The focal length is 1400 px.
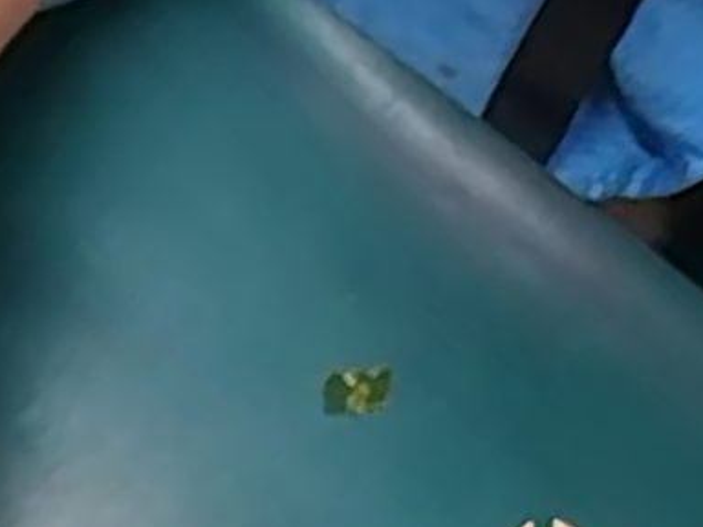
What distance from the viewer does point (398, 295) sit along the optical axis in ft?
1.046

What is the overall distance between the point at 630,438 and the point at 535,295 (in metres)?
0.038

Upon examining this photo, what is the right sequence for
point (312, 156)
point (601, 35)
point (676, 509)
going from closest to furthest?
point (676, 509)
point (312, 156)
point (601, 35)

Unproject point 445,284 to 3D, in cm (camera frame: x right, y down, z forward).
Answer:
(2.1, 0.5, 31.9)

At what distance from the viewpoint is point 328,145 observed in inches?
12.93

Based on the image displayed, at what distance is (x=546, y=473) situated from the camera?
30.3cm

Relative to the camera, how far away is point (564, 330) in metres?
0.315

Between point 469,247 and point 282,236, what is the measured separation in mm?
43

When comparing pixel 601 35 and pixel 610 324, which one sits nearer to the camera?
pixel 610 324

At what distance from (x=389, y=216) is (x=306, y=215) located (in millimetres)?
19

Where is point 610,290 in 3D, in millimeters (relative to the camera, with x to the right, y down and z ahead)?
(58, 6, 317)

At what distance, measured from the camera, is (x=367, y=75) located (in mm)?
334

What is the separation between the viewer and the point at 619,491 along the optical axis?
0.300 m

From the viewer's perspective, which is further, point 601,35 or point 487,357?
point 601,35

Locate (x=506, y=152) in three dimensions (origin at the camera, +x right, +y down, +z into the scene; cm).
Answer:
(3.6, -2.6, 33.0)

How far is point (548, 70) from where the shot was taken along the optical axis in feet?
1.732

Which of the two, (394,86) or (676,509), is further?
(394,86)

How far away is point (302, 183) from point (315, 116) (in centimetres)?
1.7

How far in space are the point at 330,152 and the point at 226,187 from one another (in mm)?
26

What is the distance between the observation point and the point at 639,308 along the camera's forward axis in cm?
31.4

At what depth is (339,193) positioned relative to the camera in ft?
1.067

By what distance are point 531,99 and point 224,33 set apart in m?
0.229

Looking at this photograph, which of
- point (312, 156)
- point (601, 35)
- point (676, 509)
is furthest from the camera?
point (601, 35)
